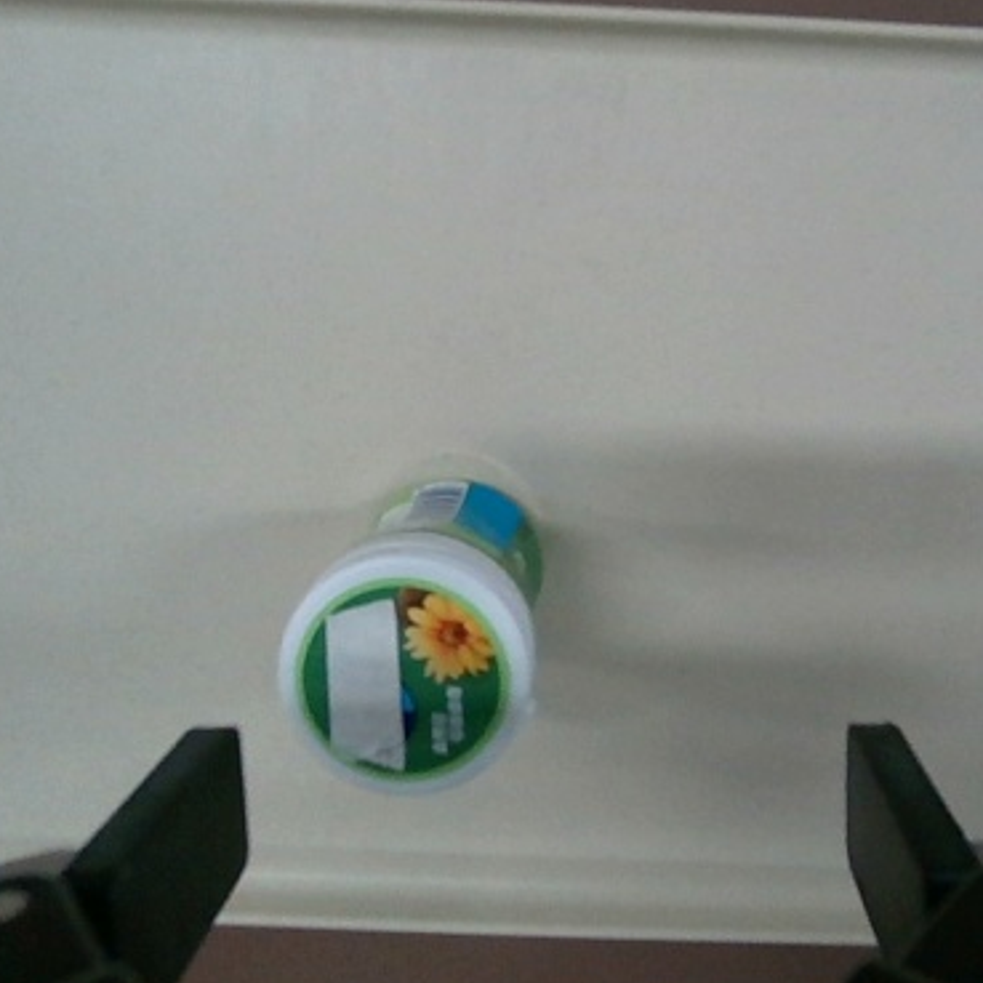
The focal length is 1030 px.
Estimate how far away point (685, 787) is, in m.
0.310
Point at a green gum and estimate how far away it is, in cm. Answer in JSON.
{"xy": [411, 659], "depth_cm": 20.8}
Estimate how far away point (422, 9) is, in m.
0.274
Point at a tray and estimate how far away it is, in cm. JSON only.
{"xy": [816, 273], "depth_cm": 29.1}
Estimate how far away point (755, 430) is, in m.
0.297
